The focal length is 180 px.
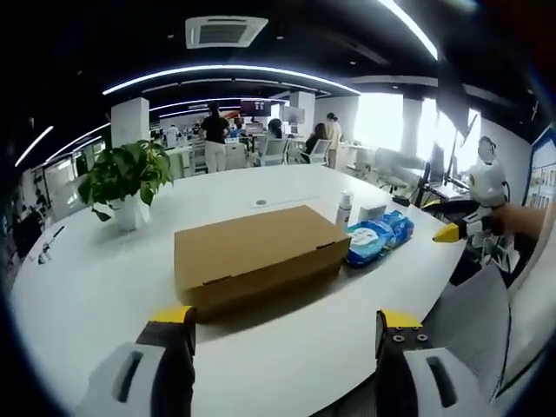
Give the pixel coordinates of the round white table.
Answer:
[88,295]

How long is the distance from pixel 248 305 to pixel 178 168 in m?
3.119

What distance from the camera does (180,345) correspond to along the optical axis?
0.061m

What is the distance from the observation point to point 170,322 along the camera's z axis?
76 mm

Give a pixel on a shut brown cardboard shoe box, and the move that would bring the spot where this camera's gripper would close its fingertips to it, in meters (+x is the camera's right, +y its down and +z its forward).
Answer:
(253, 254), offset (-0.048, -0.008, 0.145)

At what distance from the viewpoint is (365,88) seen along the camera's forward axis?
3.665 meters

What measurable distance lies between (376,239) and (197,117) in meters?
6.833

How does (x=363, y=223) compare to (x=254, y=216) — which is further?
(x=363, y=223)

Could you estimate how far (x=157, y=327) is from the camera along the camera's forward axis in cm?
6.7

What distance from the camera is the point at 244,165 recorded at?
2.996m

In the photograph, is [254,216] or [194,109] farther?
[194,109]

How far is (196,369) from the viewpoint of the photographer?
175mm

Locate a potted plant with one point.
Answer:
(125,178)

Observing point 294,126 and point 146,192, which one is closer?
point 146,192

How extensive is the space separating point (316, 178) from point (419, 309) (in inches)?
32.90

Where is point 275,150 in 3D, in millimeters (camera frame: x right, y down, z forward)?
(-171, -1192, 2696)

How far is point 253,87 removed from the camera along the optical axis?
14.998 ft

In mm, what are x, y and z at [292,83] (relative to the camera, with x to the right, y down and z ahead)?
(164, -4205, 4179)

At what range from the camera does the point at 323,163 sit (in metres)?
3.092

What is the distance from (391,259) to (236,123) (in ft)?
20.653
